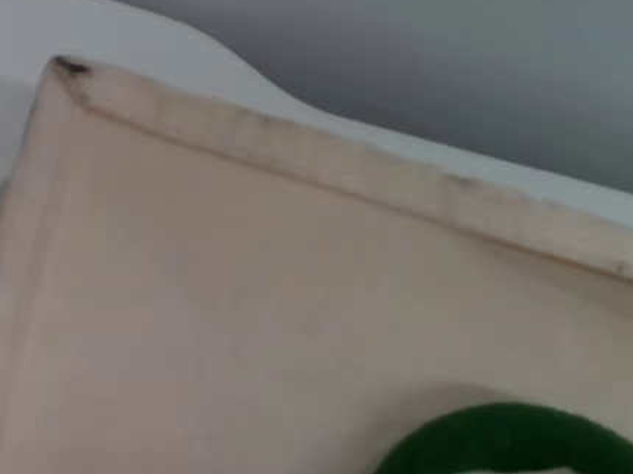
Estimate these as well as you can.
Need to know how much deeper the spot at x=377, y=49 is than the spot at x=52, y=2. A rough figure will do. Reply in plain English.
=> Behind the spot at x=52, y=2, at a greater camera distance, sits the spot at x=377, y=49, by 58 mm.
What's the distance from my viewpoint to the spot at x=436, y=53? A rough figure will do. Reply in plain English.
=> Along the camera's viewing axis, the spot at x=436, y=53 is 387 mm out.
Please give distance of the spot at x=424, y=102 from the spot at x=610, y=125. A rough figure will do. Reply in plain English.
=> The estimated distance from the spot at x=610, y=125 to the spot at x=424, y=102 is 87 mm.
Can you measure the spot at x=377, y=49 to the spot at x=52, y=2? A rough figure will do. Reply in plain English.
=> The distance of the spot at x=377, y=49 from the spot at x=52, y=2 is about 137 mm.
